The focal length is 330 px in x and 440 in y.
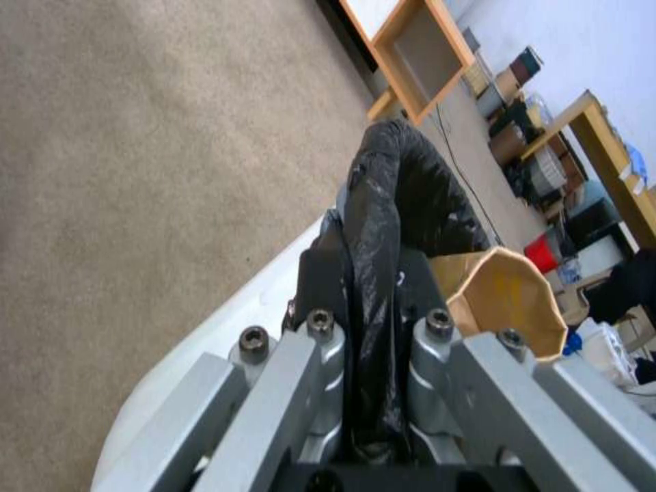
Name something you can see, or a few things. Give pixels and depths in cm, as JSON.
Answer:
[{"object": "brown paper bag", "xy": [506, 301], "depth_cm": 22.5}]

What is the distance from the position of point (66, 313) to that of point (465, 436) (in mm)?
545

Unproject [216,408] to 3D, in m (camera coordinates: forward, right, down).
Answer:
(0.071, -0.024, 0.026)

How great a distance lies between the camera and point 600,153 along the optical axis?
2.899 metres

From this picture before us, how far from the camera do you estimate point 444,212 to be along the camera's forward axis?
201 millimetres

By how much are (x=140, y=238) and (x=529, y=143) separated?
3537 mm

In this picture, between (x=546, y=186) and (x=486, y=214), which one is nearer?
(x=486, y=214)

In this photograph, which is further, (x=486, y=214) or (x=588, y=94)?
(x=588, y=94)

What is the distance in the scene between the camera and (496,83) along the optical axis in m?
3.435

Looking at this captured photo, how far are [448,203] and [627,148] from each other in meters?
3.695

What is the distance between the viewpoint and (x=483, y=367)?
2.80 inches

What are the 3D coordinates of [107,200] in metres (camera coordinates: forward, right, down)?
(0.549, -0.370, -0.056)

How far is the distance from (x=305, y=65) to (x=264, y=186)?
1.858 ft

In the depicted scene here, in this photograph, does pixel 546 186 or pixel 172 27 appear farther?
pixel 546 186

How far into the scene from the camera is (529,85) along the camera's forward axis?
12.536 feet

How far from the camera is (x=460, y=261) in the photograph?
200mm

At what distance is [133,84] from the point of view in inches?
26.43

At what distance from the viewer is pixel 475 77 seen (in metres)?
3.640
